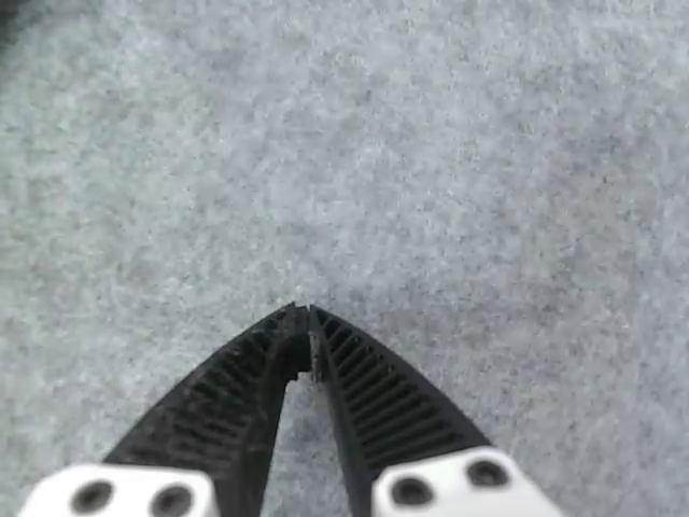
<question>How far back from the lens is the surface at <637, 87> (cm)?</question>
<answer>15.1 centimeters.</answer>
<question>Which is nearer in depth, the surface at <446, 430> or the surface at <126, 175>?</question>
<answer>The surface at <446, 430> is nearer.</answer>
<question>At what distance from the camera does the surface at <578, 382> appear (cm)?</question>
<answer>Roughly 14.5 centimeters.</answer>
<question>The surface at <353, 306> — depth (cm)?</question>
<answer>Looks like 13.8 centimeters.</answer>
